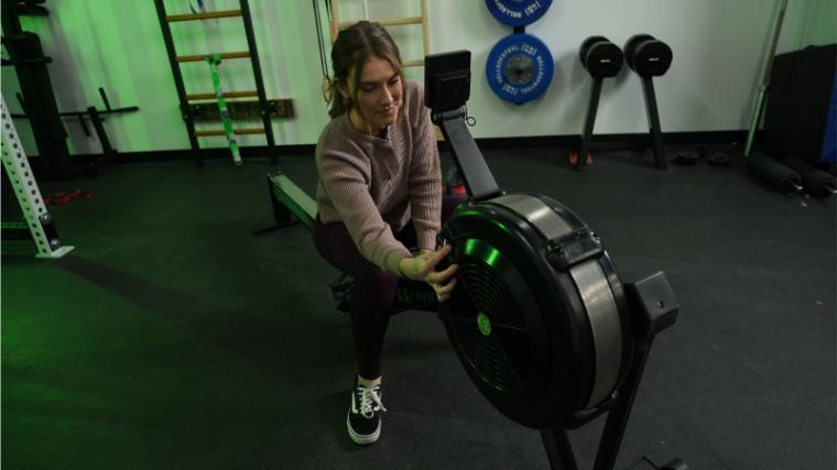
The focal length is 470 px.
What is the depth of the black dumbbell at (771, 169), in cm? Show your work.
Endpoints: (747, 160), (803, 189)
Real size ≈ 35.1 cm
Apparent size = √((803 - 747)² + (189 - 160)²) = 63 px
Depth = focal length · real size / apparent size = 470 · 35.1 / 63 = 261.9 cm
